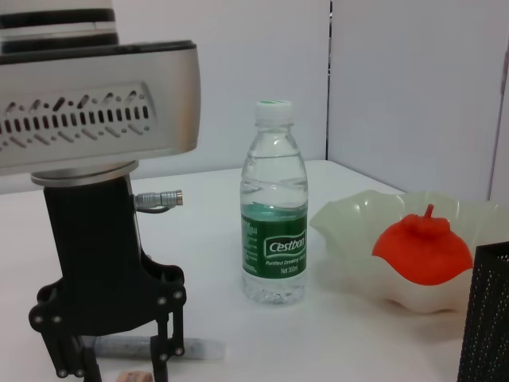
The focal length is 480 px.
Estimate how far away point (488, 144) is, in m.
0.580
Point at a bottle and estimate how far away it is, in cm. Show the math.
Pixel: (274, 178)
Edges: (273, 101), (273, 304)
Size in pixels = 304 - 101 = 203 px
Real size ≈ 17.7 cm
Depth = focal length × real size / size in pixels = 480 × 17.7 / 203 = 41.9 cm
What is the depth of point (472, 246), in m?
0.509
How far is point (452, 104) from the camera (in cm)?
62.8
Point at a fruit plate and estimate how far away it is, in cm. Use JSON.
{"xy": [352, 222], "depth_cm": 53.0}
